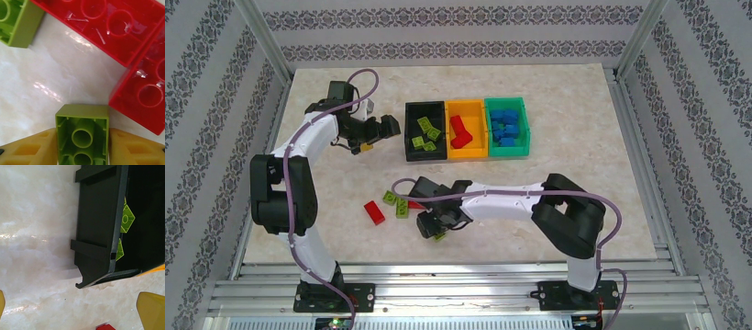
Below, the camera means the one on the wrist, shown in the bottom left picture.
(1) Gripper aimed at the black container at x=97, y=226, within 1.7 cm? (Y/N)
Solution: N
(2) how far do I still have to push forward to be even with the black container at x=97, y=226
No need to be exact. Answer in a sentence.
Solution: Along the tool axis, the black container at x=97, y=226 sits beyond the tool tip by 8 cm.
